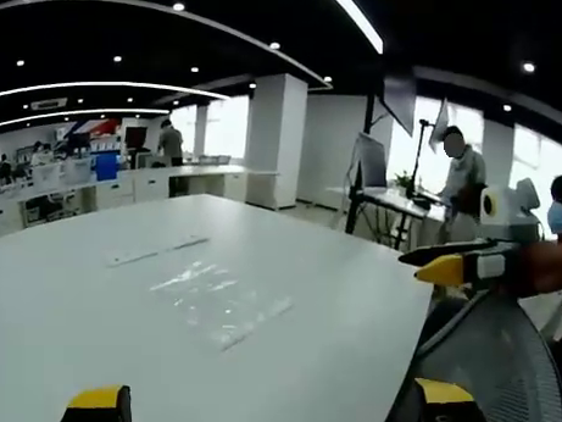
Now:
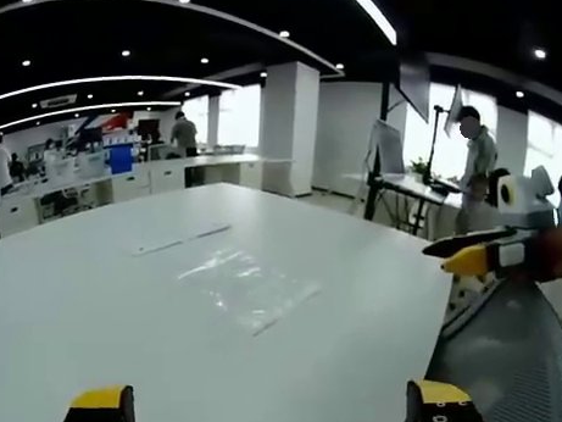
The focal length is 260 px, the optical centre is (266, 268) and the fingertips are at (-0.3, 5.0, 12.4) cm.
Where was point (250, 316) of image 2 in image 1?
[221, 330]
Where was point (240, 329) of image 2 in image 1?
[212, 343]
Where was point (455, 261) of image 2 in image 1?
[429, 270]
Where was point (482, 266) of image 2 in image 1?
[458, 277]
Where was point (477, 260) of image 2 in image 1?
[453, 270]
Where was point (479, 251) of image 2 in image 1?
[456, 261]
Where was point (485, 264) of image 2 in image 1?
[462, 274]
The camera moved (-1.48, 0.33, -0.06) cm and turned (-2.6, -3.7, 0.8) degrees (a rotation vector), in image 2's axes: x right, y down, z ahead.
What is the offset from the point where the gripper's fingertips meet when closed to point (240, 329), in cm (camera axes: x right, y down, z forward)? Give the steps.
In image 1: (212, 343)
Lens distortion: small
Corrected for the turn = (212, 343) rotated by (2.6, 3.7, -0.8) degrees = (231, 330)
Disparity in x = 231 - 240 = -9 px, too small to triangulate
Depth: about 34.6 cm
Right of the camera: about -3.5 cm
Down from the camera: about 8.4 cm
From the fingertips = (right, down, depth) - fingertips = (-3.5, 8.4, 34.6) - (-0.3, 5.0, 12.4) = (-3.2, 3.4, 22.2) cm
Would closing now pinch that exact spot? no
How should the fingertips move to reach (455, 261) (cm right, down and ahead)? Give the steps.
In image 1: (429, 270)
Lens distortion: too large to triangulate
Depth: about 20.2 cm
Right of the camera: about 18.3 cm
Down from the camera: about -0.6 cm
From the fingertips = (right, down, depth) - fingertips = (18.3, -0.6, 20.2) - (-0.3, 5.0, 12.4) = (18.6, -5.6, 7.8) cm
Would closing now pinch that exact spot? no
